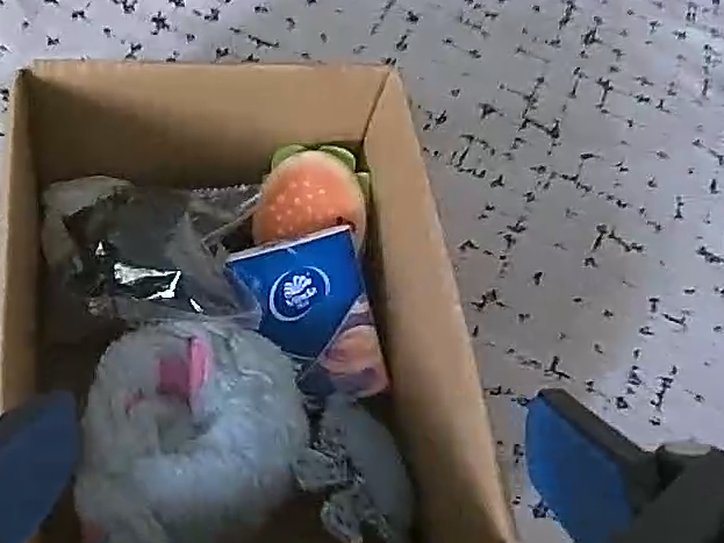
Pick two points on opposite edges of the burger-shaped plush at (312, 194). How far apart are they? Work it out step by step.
True size ~ 4.6 cm
Edge pixels: (260, 193), (366, 197)
Apparent size = sqrt((366 - 260)**2 + (197 - 193)**2) = 106 px
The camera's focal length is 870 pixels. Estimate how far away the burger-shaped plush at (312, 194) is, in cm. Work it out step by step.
Depth = focal length * true size / apparent size = 870 * 4.6 / 106 = 37.8 cm
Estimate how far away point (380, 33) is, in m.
0.494
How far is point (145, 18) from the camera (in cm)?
47.3
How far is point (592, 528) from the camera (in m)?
0.114
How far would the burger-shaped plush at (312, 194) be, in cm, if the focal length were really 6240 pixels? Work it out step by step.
Depth = focal length * true size / apparent size = 6240 * 4.6 / 106 = 270.8 cm
